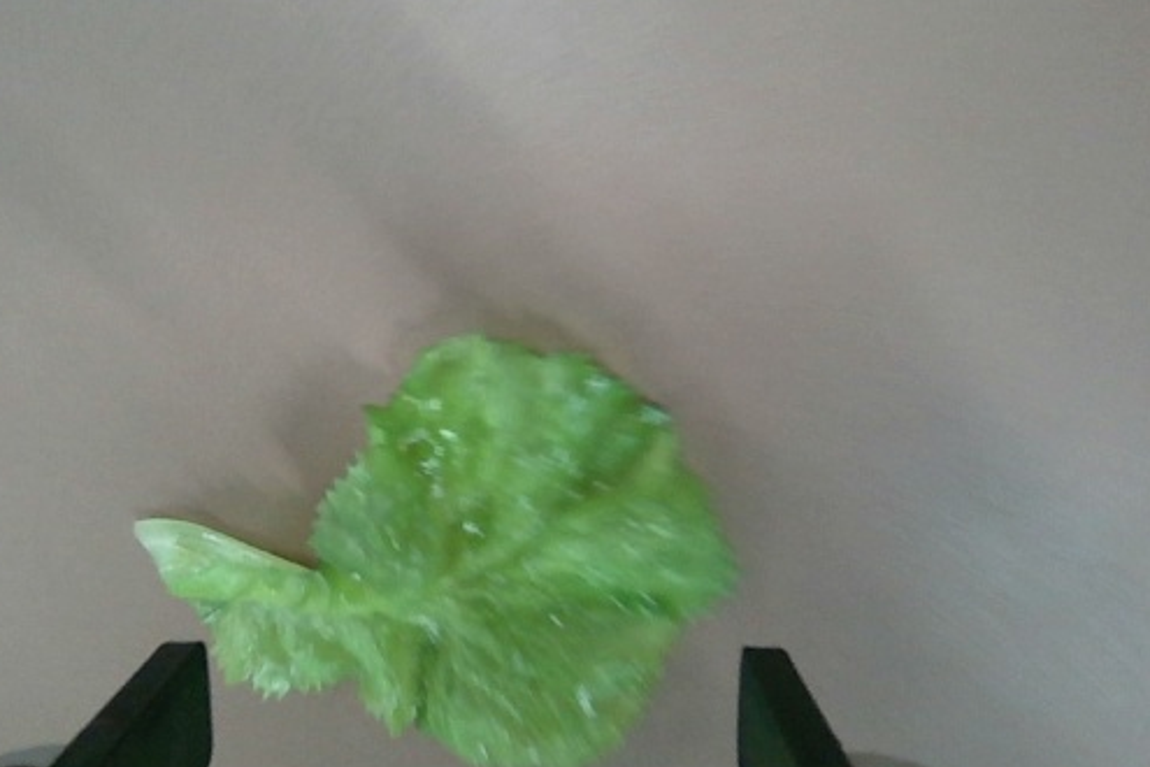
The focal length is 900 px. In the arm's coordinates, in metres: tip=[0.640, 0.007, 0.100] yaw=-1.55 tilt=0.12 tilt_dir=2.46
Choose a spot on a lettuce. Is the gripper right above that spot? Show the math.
Lettuce: at (509, 545)
Spot straight below the gripper: (520, 515)
Gap right in the picture ≈ -0.003 m
Gap up in the picture ≈ -0.010 m
Picture right, in the arm's axes = (cos(yaw), sin(yaw)) = (cos(-1.55), sin(-1.55)) = (0.021, -1.000)
Picture up, in the arm's axes = (-sin(yaw), cos(yaw)) = (1.000, 0.021)
Move = gap right * picture right + gap up * picture up = -0.003 * (0.021, -1.000) + (-0.010) * (1.000, 0.021) = (-0.010, 0.003) m
Goal = tip + move = (0.640, 0.007) + (-0.010, 0.003) = (0.630, 0.010) m
Distance to move = sqrt((-0.010)^2 + 0.003^2) = 0.010 m
Lined up (within 0.02 m)? 0.010 < 0.02, so yes
